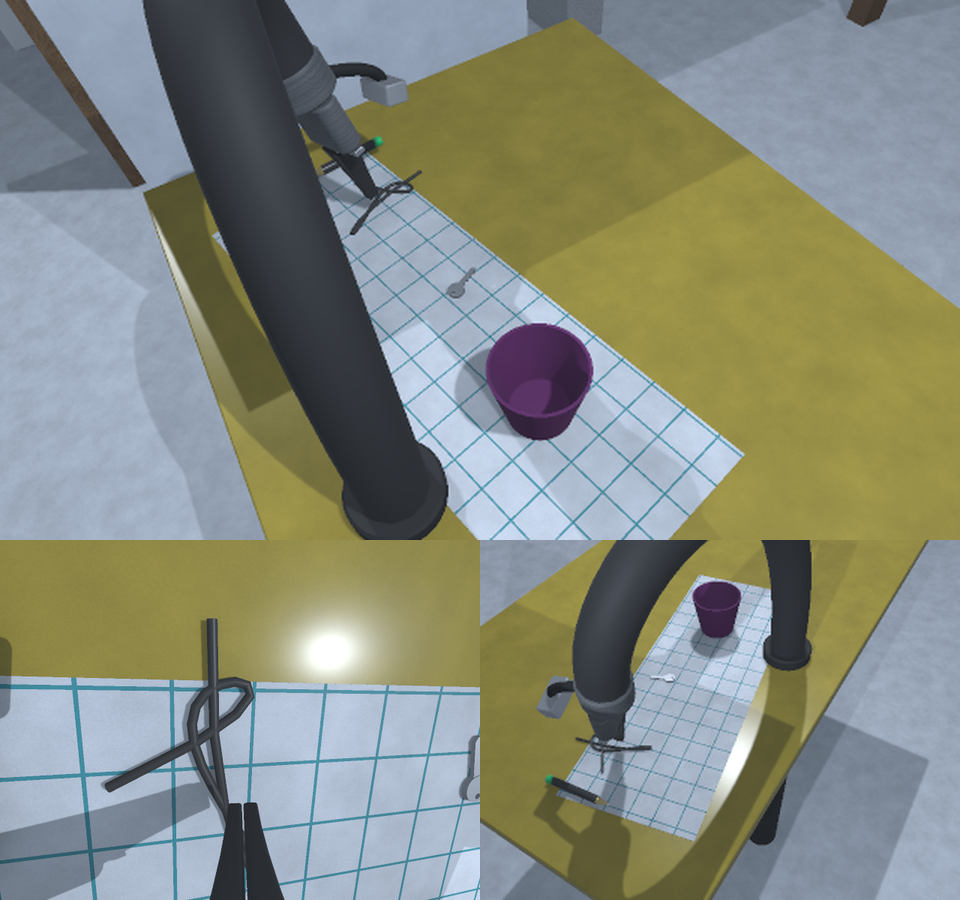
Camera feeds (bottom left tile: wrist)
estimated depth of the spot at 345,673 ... 12.7 centimetres
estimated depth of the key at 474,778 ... 16.1 centimetres
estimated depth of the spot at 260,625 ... 11.2 centimetres
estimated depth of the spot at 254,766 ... 12.5 centimetres
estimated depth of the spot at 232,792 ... 12.5 centimetres
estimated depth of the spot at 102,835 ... 11.4 centimetres
